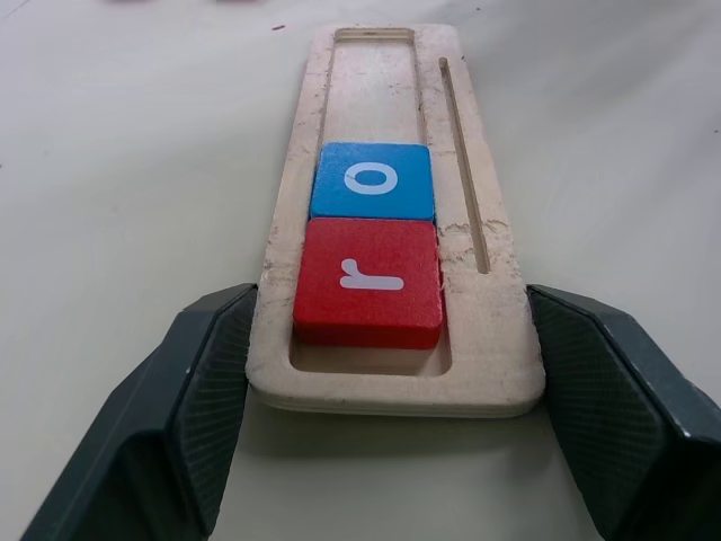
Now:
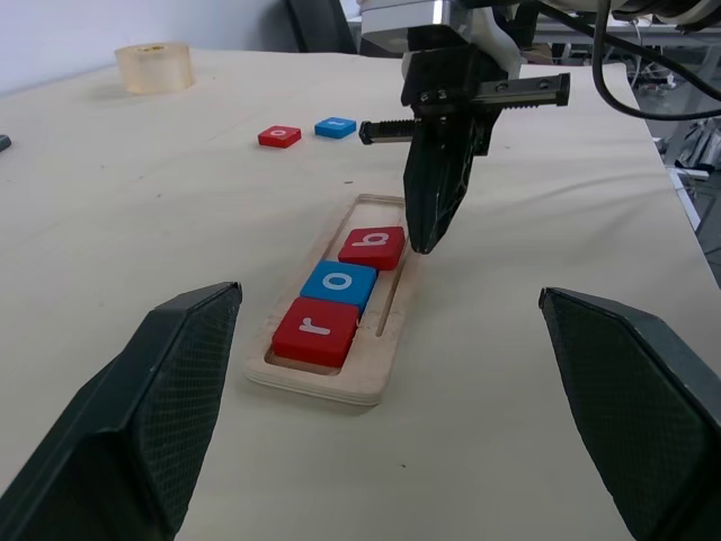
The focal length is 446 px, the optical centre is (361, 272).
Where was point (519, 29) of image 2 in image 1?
out of view
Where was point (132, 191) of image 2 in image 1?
out of view
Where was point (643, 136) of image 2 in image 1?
out of view
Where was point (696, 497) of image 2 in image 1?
on the gripper
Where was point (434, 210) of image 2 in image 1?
moved
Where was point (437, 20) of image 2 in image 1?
out of view
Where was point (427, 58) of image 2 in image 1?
out of view
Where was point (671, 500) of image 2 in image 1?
on the gripper
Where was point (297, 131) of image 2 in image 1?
out of view
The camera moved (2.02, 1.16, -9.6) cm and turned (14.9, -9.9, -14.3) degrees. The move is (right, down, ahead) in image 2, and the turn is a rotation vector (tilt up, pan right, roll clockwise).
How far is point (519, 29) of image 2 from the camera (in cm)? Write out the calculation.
In image 1: out of view, so can't triangulate
Depth ≈ 23.2 cm
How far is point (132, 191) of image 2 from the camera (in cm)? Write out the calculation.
In image 1: out of view, so can't triangulate
Depth ≈ 33.9 cm
